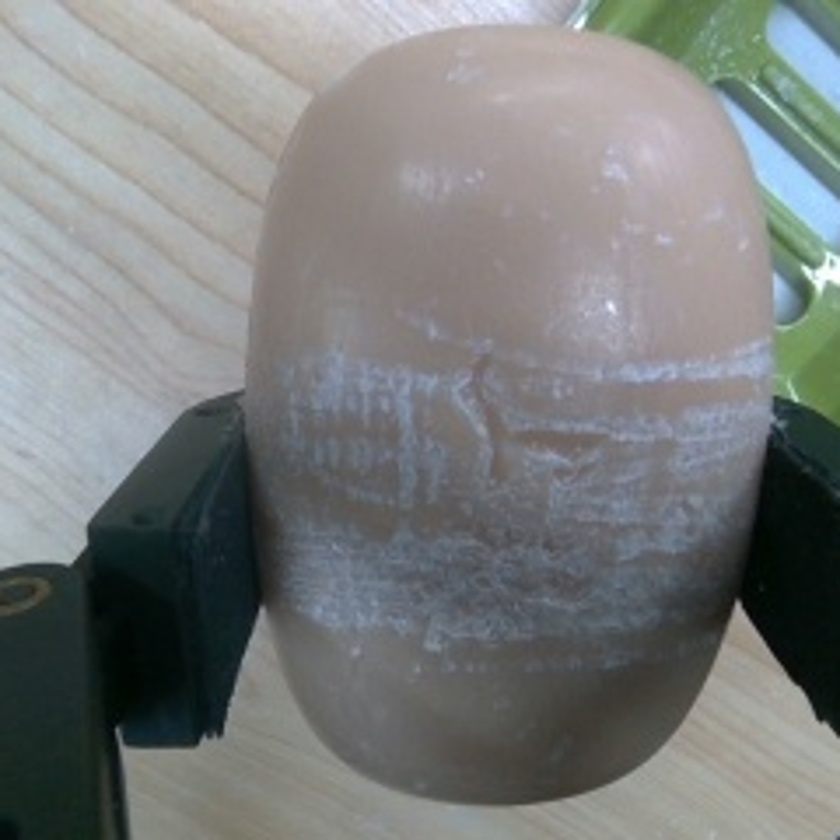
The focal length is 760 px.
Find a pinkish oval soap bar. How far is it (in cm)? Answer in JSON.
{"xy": [509, 362], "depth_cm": 6.8}
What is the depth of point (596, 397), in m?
0.069
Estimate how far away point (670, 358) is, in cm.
7.0
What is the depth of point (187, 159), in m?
0.143
